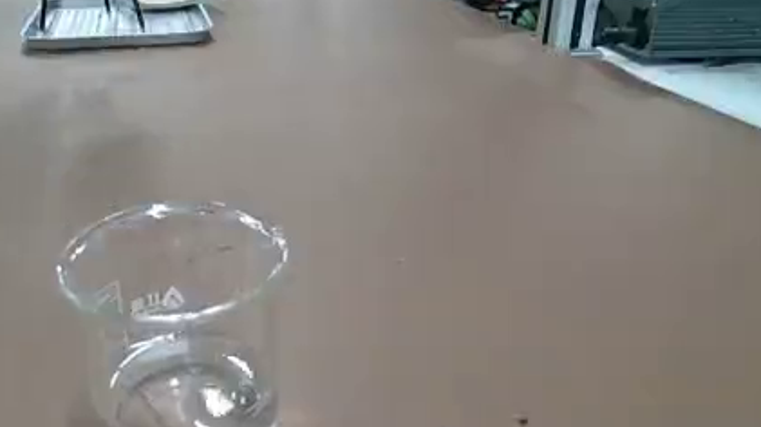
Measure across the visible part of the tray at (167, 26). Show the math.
Real size ≈ 20.6 cm
Edge pixels: (23, 27), (209, 15)
Size in the image = √((209 − 23)² + (27 − 15)²) = 186 px
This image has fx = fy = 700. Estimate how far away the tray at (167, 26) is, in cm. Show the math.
Depth = focal length × real size / size in the image = 700 × 20.6 / 186 = 77.5 cm
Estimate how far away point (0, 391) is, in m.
0.239
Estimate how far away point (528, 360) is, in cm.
25.4
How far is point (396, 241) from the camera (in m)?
0.338
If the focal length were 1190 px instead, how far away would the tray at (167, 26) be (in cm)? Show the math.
Depth = focal length × real size / size in the image = 1190 × 20.6 / 186 = 131.8 cm
